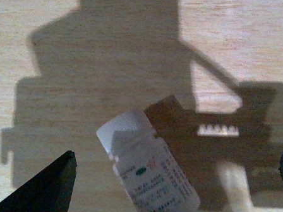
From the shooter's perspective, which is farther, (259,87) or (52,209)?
(259,87)

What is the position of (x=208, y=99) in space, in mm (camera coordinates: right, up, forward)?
(37, 4, 137)

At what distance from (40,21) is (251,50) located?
128mm

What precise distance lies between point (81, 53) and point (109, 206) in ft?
0.290

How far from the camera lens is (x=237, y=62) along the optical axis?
137 mm

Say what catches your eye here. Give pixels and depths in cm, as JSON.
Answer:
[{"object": "small white medicine bottle", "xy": [147, 171], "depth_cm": 10.7}]

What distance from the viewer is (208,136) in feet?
0.439

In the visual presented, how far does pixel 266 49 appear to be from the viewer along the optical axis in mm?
136

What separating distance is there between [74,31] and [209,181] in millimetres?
117

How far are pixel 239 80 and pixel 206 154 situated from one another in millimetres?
45

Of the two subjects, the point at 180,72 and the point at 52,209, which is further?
the point at 180,72

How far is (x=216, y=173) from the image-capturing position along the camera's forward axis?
0.427ft

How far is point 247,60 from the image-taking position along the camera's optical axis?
0.137m

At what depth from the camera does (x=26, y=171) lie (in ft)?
0.478

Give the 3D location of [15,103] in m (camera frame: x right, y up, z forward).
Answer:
(-0.075, 0.002, 0.153)

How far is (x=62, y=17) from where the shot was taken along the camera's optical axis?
0.517ft

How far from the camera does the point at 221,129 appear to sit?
0.437 ft

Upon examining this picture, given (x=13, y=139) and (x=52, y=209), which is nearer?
(x=52, y=209)
